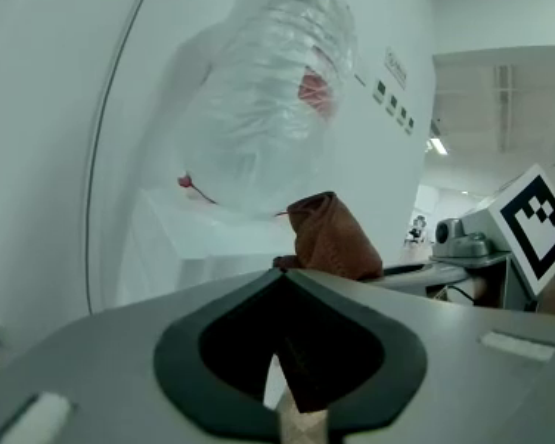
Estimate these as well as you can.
- point-to-point distance the surface at (x=140, y=157)–the surface at (x=433, y=21) (millimetres): 2063
- point-to-point distance the surface at (x=236, y=49)–the surface at (x=377, y=59) (millimetres): 791
- point-to-point distance the surface at (x=244, y=37)–the surface at (x=226, y=224) (millimetres): 275
- the surface at (x=236, y=49) depth from viewpoint (millimetres): 255
- the surface at (x=433, y=21) compared to the surface at (x=105, y=165), nearer: surface at (x=105, y=165)
- deeper of the surface at (x=377, y=59) and the surface at (x=140, y=157): surface at (x=377, y=59)
